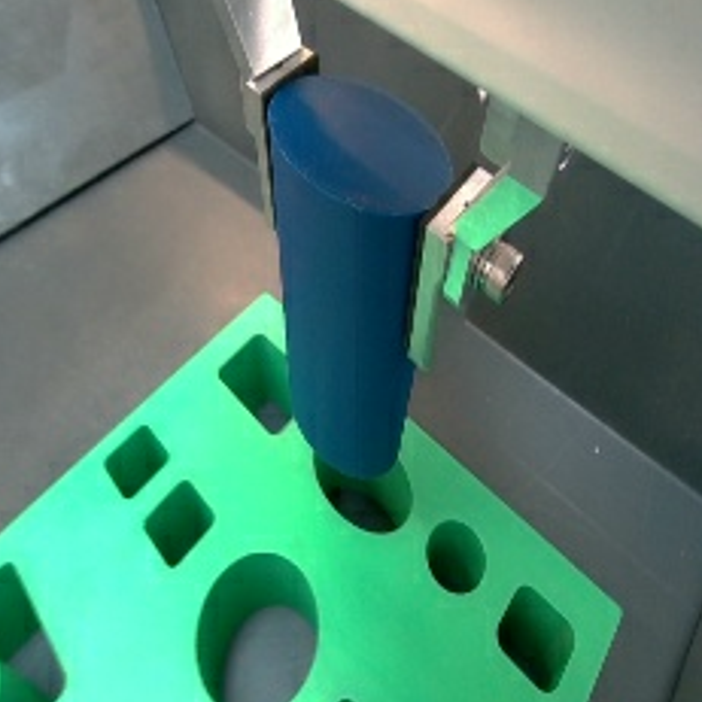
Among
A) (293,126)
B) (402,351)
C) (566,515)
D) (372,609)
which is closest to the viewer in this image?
(293,126)

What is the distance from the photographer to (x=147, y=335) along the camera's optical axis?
36.0 cm

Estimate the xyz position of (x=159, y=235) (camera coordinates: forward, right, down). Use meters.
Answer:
(0.423, -0.173, -0.078)

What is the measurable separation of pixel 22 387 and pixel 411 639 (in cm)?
30.7

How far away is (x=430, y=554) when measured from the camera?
0.770ft

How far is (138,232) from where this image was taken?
0.426m

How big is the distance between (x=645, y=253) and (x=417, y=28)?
239mm

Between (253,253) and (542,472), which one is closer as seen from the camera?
(542,472)

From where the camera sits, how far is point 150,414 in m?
0.258

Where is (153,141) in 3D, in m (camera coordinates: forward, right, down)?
(0.500, -0.212, -0.169)

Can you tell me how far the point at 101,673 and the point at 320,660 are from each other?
0.091 metres

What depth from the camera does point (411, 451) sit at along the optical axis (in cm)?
24.6

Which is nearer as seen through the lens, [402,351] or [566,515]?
[402,351]

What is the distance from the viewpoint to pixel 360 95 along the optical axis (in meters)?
0.134

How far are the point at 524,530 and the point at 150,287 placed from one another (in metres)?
0.315

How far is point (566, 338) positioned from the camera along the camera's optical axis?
1.028ft

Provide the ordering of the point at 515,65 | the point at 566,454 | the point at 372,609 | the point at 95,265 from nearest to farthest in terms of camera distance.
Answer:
the point at 515,65 → the point at 372,609 → the point at 566,454 → the point at 95,265

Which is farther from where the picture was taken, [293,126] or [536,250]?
[536,250]

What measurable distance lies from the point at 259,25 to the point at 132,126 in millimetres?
430

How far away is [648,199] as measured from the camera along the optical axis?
25.6 cm

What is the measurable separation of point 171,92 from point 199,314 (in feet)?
0.821

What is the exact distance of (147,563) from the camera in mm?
214

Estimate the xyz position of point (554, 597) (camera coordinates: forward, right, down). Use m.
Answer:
(0.207, 0.089, 0.081)
